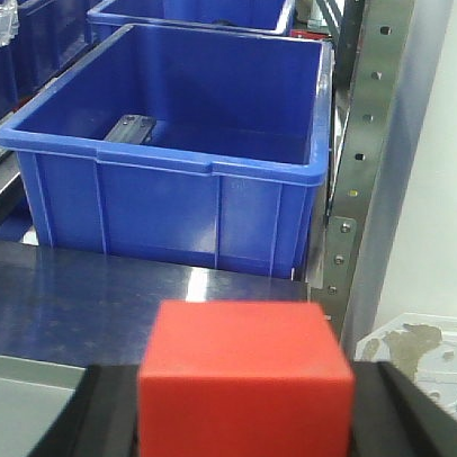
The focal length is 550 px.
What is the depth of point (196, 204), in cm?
61.4
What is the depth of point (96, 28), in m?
0.997
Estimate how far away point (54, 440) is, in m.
0.088
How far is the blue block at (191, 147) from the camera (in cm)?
59.4
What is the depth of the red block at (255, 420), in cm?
8.4
